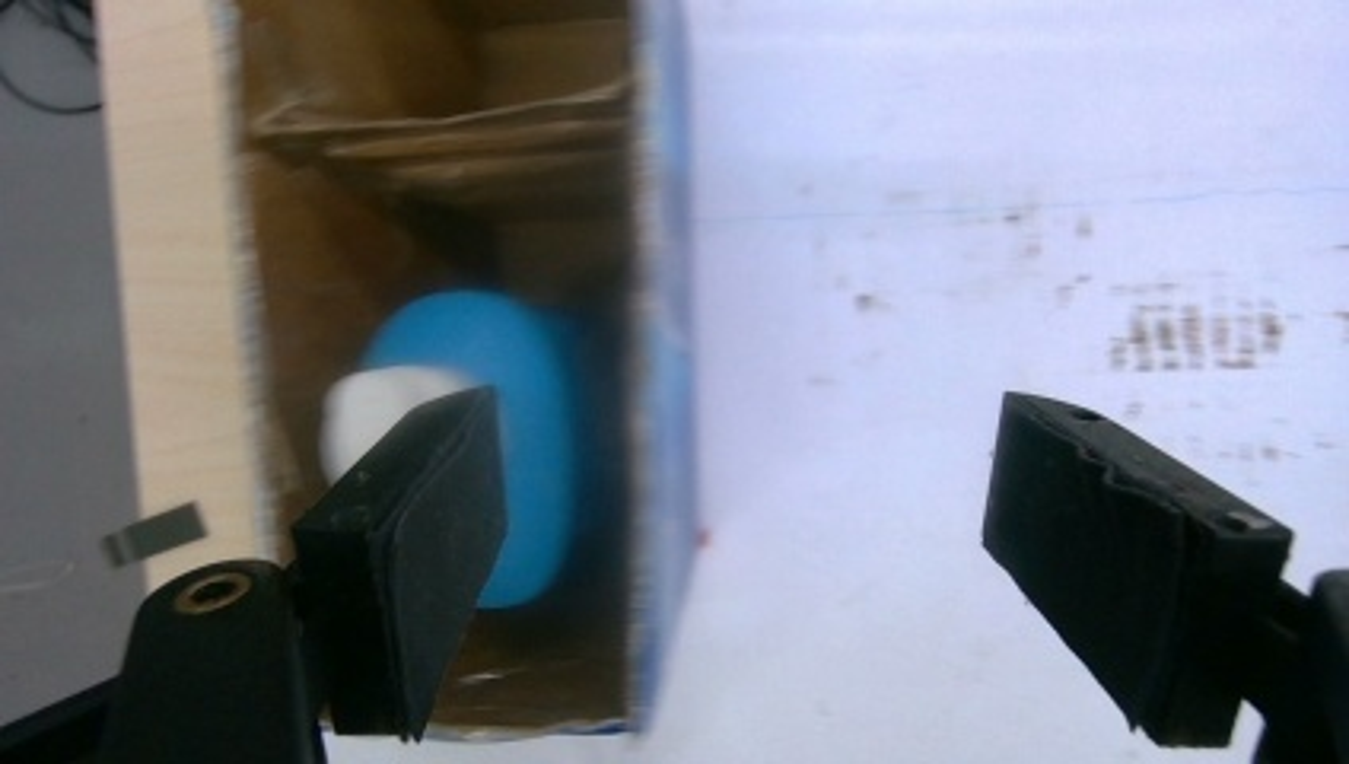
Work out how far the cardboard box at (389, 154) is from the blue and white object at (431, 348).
About 7.1 cm, straight-line.
